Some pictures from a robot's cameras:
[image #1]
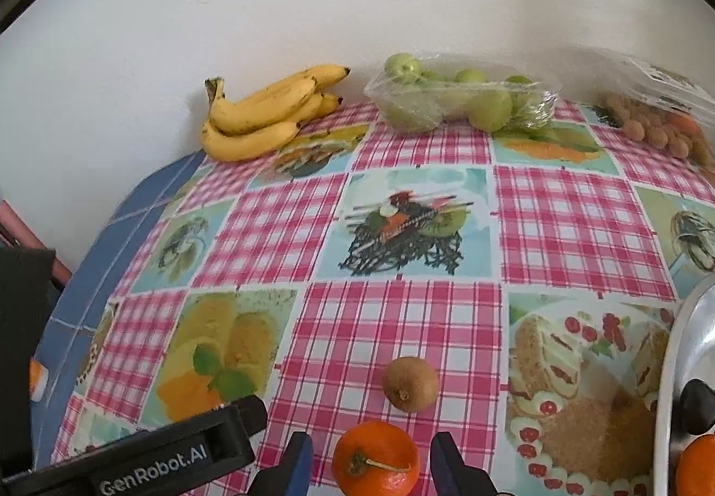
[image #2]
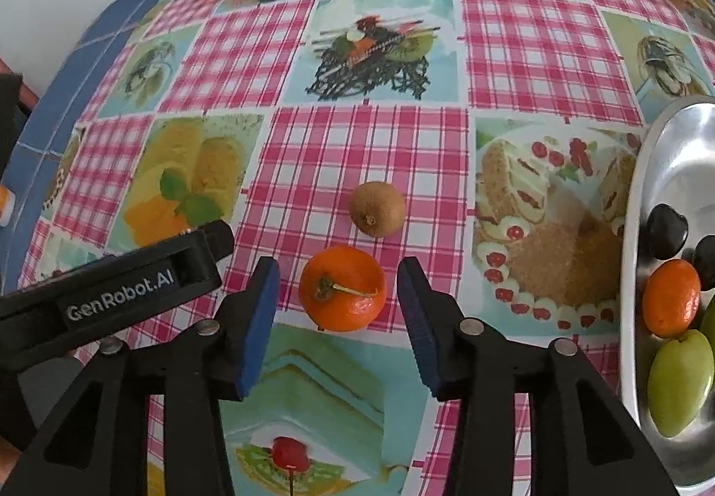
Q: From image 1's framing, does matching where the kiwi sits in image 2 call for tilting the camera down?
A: yes
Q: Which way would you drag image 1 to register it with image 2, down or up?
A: up
